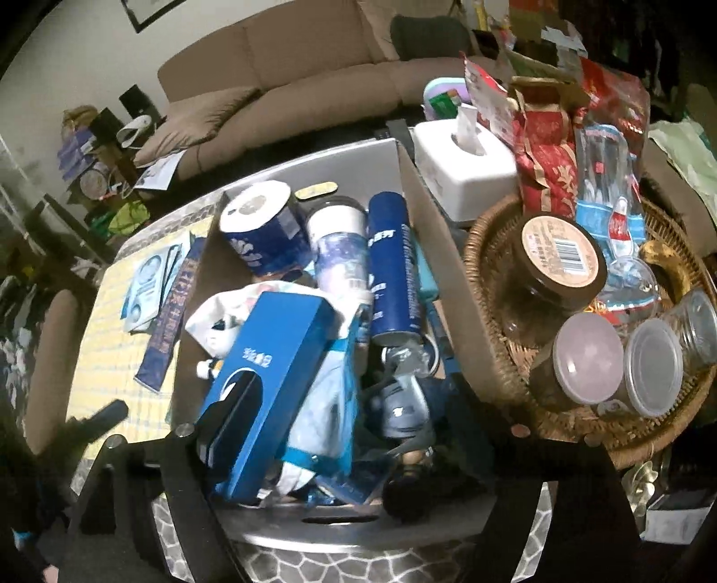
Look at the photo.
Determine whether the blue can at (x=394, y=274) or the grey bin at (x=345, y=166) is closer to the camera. Measured from the camera, the closer of the blue can at (x=394, y=274) and the grey bin at (x=345, y=166) is the blue can.
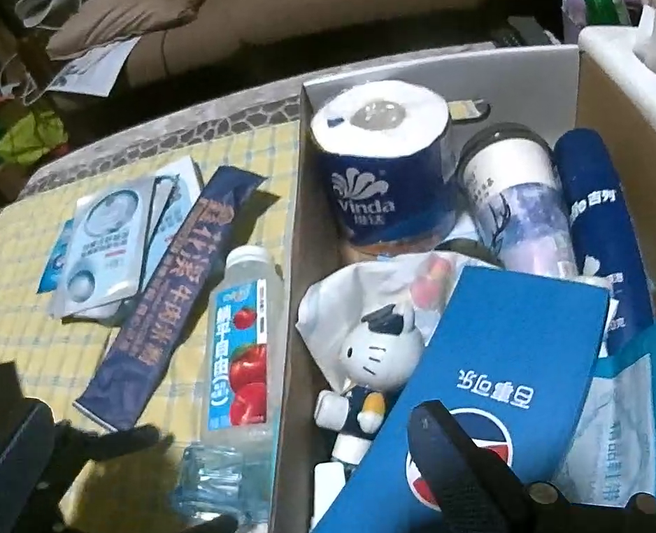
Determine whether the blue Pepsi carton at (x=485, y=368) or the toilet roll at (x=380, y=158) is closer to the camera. Measured from the camera, the closer of the blue Pepsi carton at (x=485, y=368) and the toilet roll at (x=380, y=158) is the blue Pepsi carton.
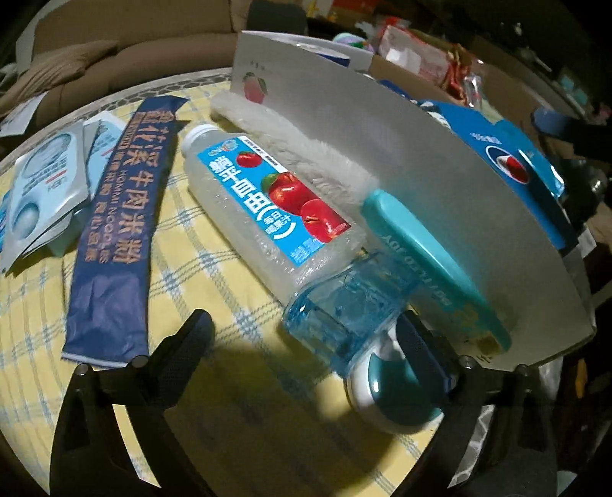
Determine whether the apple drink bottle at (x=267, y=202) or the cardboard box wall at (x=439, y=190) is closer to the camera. Measured from the camera, the closer of the apple drink bottle at (x=267, y=202) and the cardboard box wall at (x=439, y=190) is the cardboard box wall.
